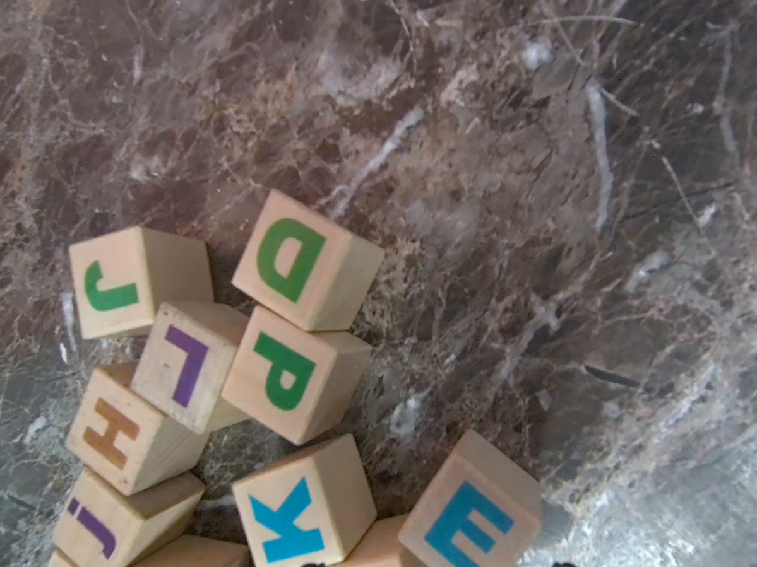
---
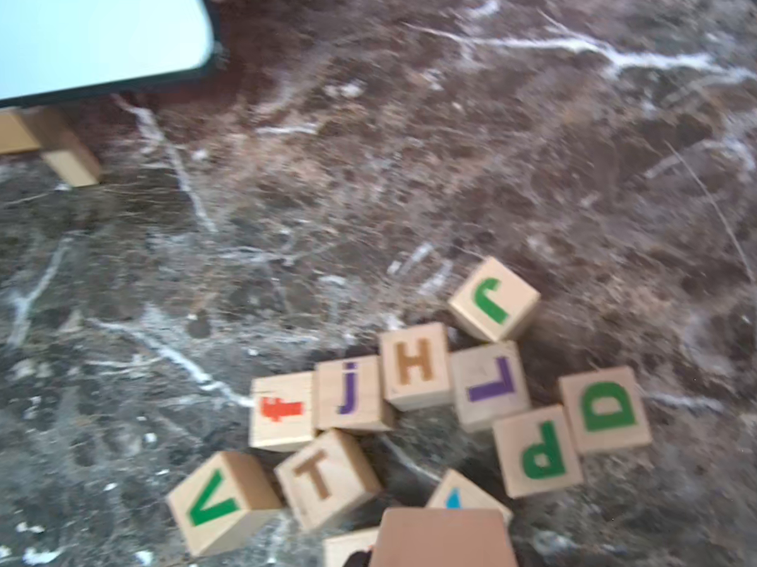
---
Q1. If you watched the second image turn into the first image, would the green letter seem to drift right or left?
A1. Left.

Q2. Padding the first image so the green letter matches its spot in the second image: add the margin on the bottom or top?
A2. Top.

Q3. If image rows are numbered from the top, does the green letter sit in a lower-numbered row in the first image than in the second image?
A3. Yes.

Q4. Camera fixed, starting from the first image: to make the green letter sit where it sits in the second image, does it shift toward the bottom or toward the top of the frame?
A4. Toward the bottom.

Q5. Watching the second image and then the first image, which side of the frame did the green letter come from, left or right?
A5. Right.

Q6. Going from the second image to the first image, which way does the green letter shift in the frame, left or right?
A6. Left.

